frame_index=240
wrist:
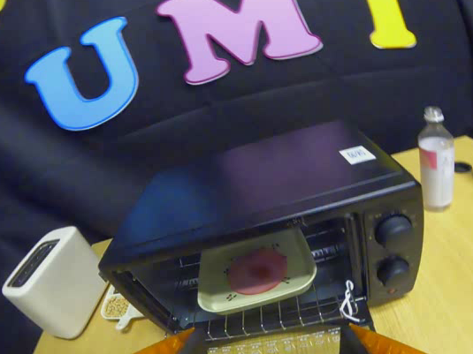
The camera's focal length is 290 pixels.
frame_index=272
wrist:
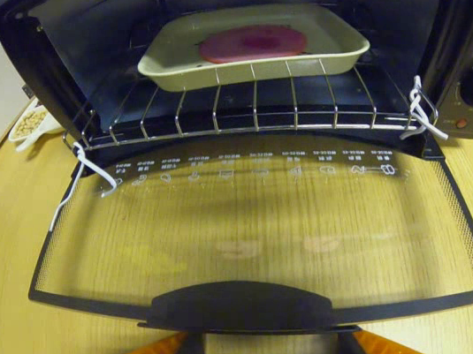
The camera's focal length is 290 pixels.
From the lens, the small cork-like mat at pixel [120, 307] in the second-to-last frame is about 43 cm away.
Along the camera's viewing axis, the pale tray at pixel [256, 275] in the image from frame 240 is 32 cm out.
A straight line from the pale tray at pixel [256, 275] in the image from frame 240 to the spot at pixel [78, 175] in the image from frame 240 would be 70 cm long.
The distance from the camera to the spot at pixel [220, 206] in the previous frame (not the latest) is 29 cm.
